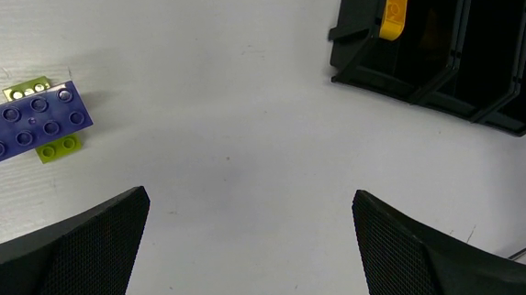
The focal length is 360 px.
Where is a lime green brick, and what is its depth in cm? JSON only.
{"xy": [67, 145], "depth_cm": 29.0}
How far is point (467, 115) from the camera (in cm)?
49.0
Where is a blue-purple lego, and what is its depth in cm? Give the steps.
Position in the image: (16, 126)
Edges: (20, 99), (38, 145)
Apparent size = √((38 - 20)² + (145 - 99)²) = 49 px
Physical size ≈ 3.0 cm
Distance from the camera = focal length × physical size / apparent size = 360 × 3.0 / 49 = 22.0 cm
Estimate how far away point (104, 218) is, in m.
0.111
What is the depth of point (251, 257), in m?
0.393
